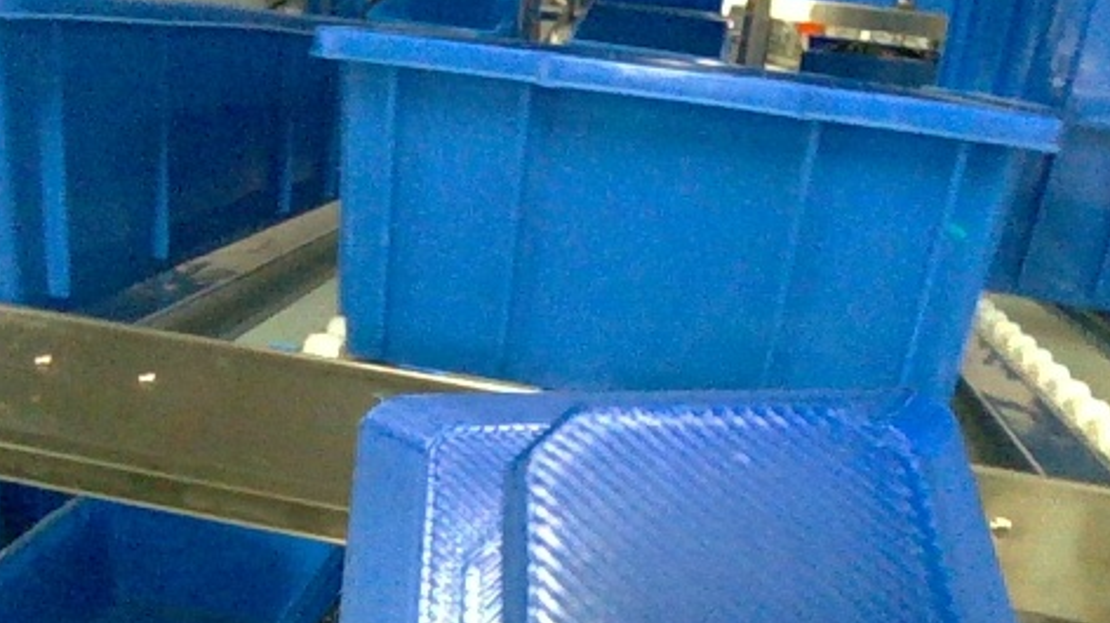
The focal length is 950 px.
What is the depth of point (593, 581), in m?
0.063
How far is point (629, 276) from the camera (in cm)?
46.7
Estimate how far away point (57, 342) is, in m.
0.470
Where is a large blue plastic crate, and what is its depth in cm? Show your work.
Location: (539, 252)
Endpoints: (343, 198), (990, 252)
Size in pixels = sqrt((990 - 343)^2 + (252 - 198)^2) = 649 px
Physical size ≈ 31.1 cm
Depth = focal length * physical size / size in pixels = 950 * 31.1 / 649 = 45.5 cm
